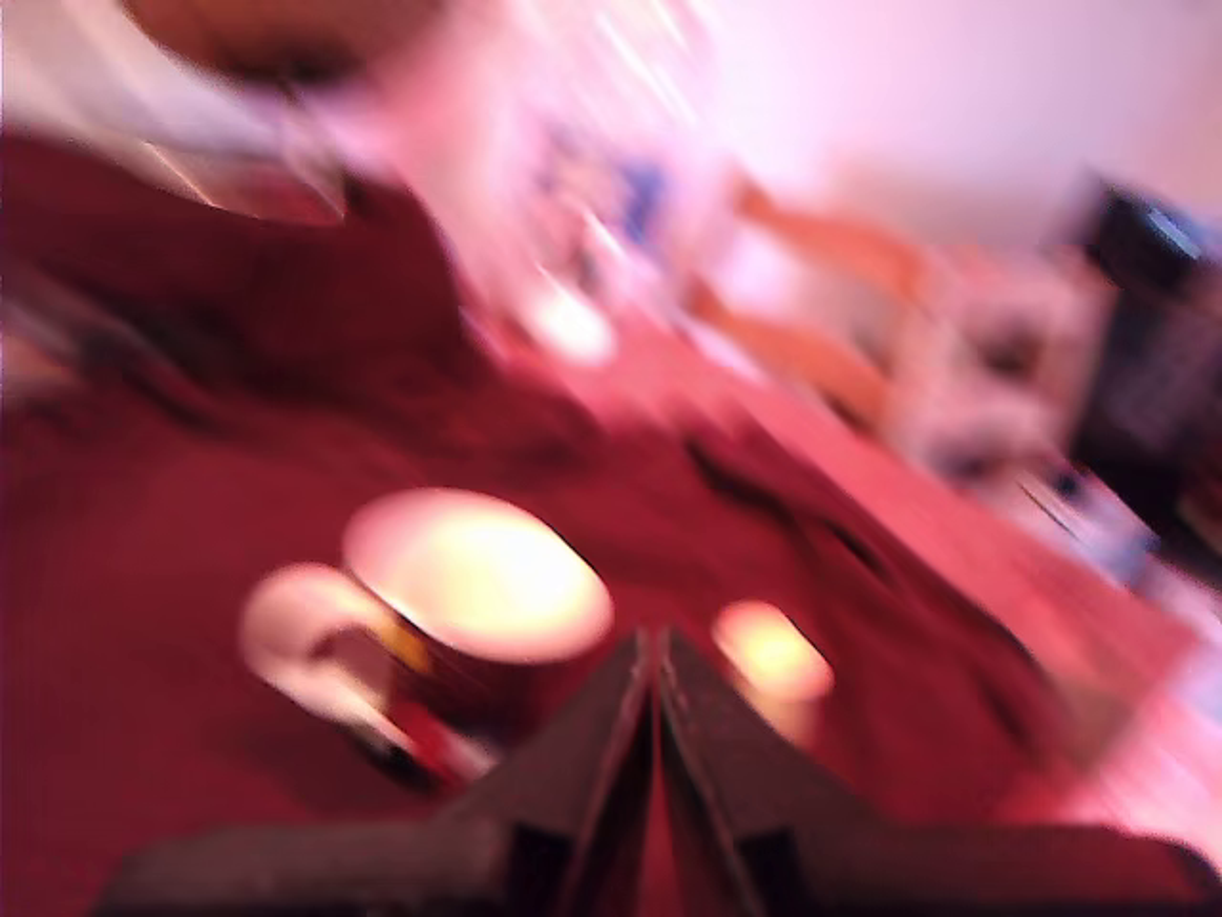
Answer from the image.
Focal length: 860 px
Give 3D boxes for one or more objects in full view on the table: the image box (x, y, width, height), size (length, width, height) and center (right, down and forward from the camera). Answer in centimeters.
1. white tape roll: [239, 564, 166, 183], [12.0, 4.5, 6.3], [-11.8, 5.5, 33.3] cm

